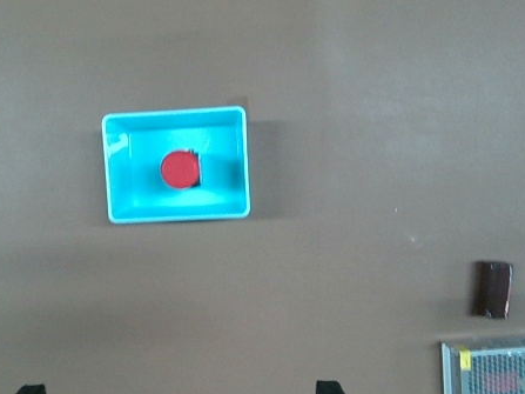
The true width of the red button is 3.7cm.
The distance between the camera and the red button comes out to 44.7cm.
